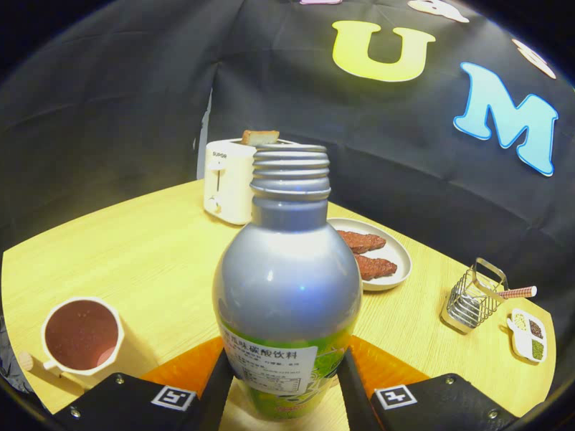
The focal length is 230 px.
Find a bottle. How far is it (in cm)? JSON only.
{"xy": [287, 282], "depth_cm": 7.5}
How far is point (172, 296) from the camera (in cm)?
29.8
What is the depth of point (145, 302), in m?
0.281
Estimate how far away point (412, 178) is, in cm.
55.4
